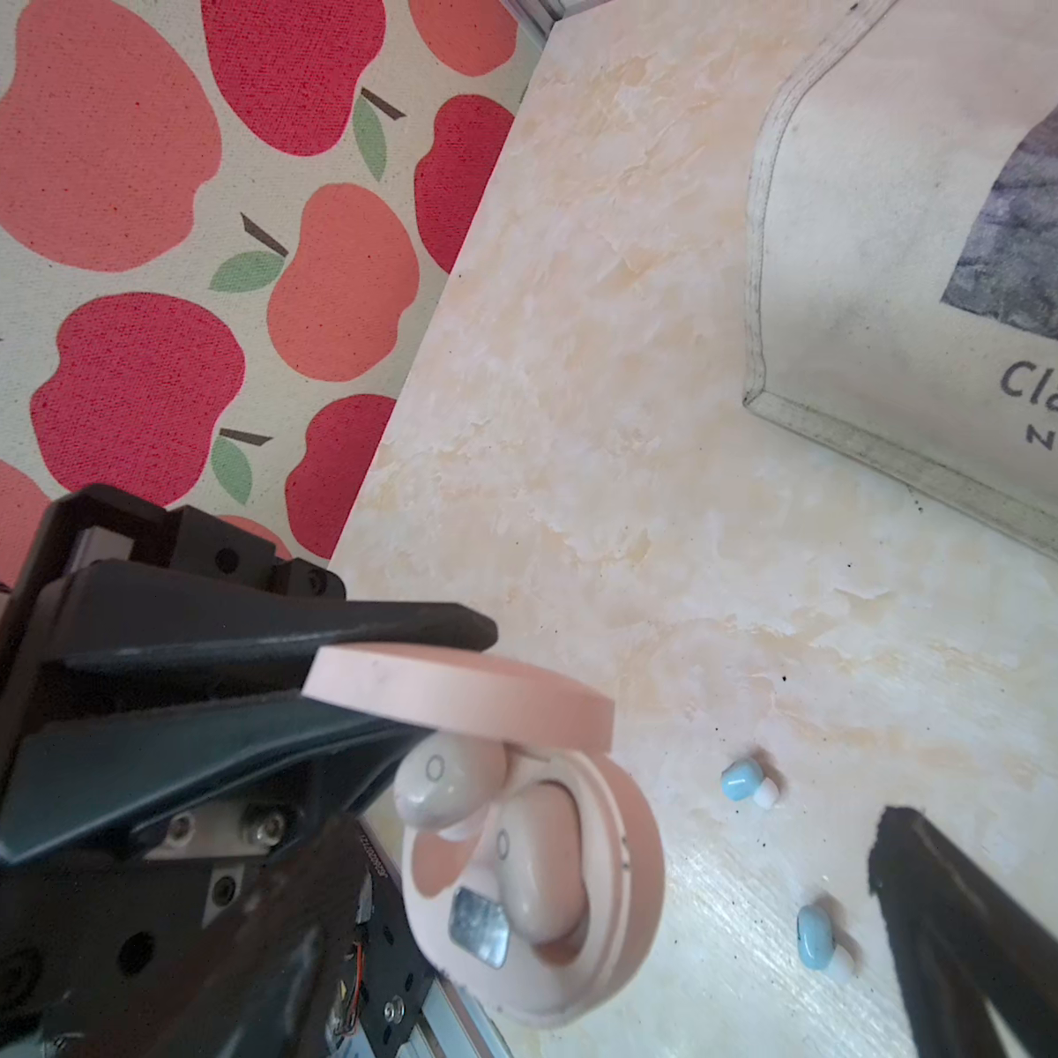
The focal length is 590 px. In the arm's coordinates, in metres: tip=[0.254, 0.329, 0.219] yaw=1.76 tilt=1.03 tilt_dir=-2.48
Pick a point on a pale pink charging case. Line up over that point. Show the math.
Pale pink charging case: at (612, 918)
Going straight down, the gripper lands at: (615, 847)
Error right in the image ≈ 0.000 m
Error up in the image ≈ -0.008 m
Image right, in the arm's axes = (cos(yaw), sin(yaw)) = (cos(1.76), sin(1.76)) = (-0.188, 0.982)
Image up, in the arm's axes = (-sin(yaw), cos(yaw)) = (-0.982, -0.188)
Move = error right × image right + error up × image up = 0.000 × (-0.188, 0.982) + (-0.008) × (-0.982, -0.188) = (0.008, 0.002) m
Goal = tip + move = (0.254, 0.329) + (0.008, 0.002) = (0.262, 0.331) m
Length of the move = √(0.008² + 0.002²) = 0.008 m
Lined up before moving (within 0.02 m)? 0.008 < 0.02, so yes
